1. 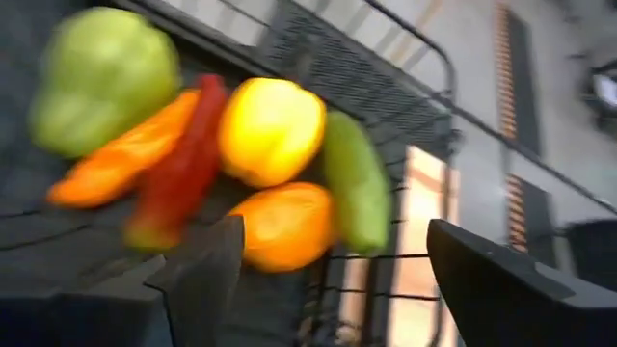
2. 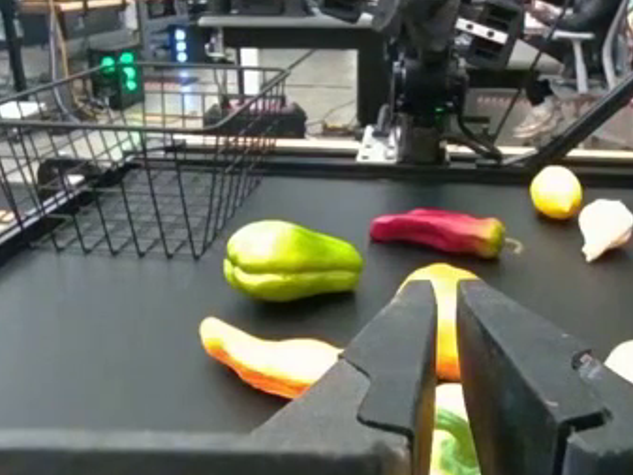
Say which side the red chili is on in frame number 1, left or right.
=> left
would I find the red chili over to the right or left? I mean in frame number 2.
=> right
